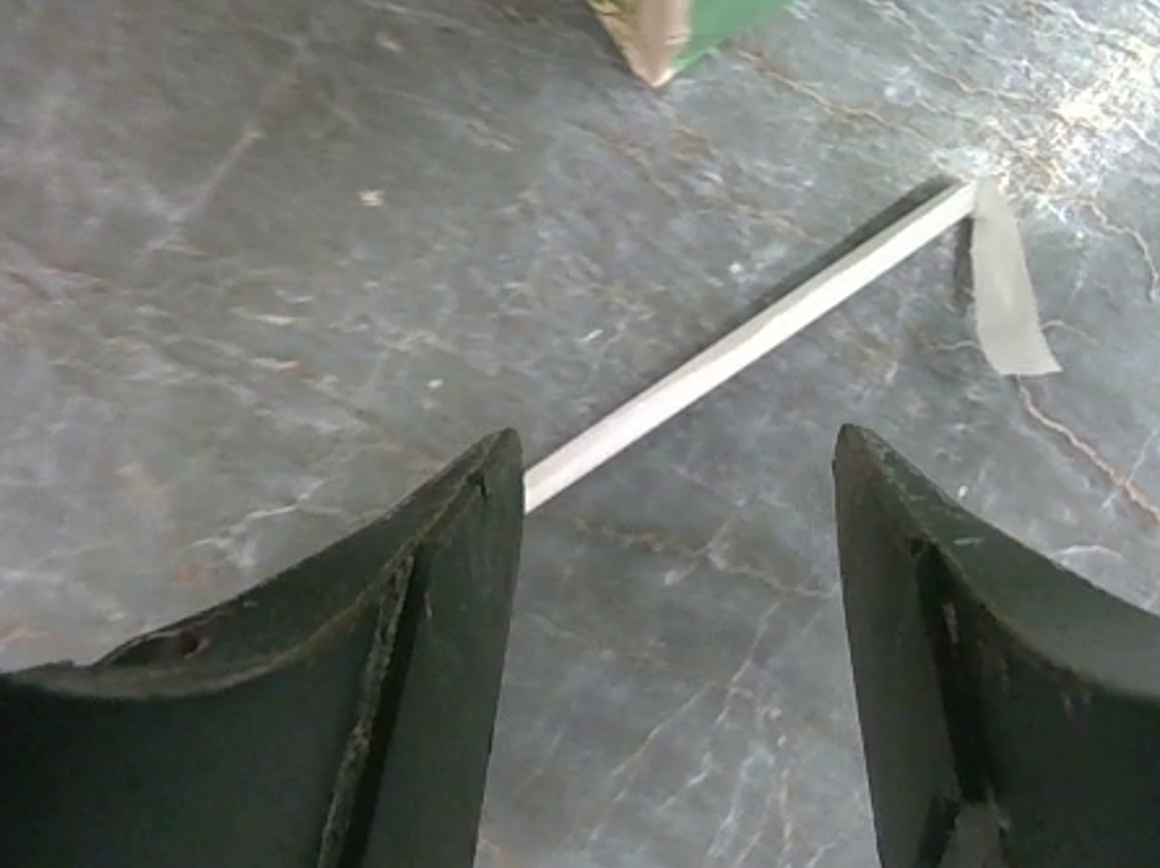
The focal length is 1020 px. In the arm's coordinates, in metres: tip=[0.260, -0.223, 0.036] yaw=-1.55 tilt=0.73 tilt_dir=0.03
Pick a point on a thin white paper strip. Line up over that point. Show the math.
Thin white paper strip: pixel (1007, 326)
Going straight down, the gripper lands at: (683, 399)
Error right in the picture ≈ 0.058 m
Error up in the picture ≈ 0.013 m
Picture right, in the arm's axes = (cos(yaw), sin(yaw)) = (cos(-1.55), sin(-1.55)) = (0.021, -1.000)
Picture up, in the arm's axes = (-sin(yaw), cos(yaw)) = (1.000, 0.021)
Move = error right × picture right + error up × picture up = 0.058 × (0.021, -1.000) + 0.013 × (1.000, 0.021) = (0.014, -0.058) m
New position = tip + move = (0.260, -0.223) + (0.014, -0.058) = (0.274, -0.281) m
Length of the move = √(0.014² + (-0.058)²) = 0.060 m
Lined up before the move (within 0.02 m)? 0.060 ≥ 0.02, so no
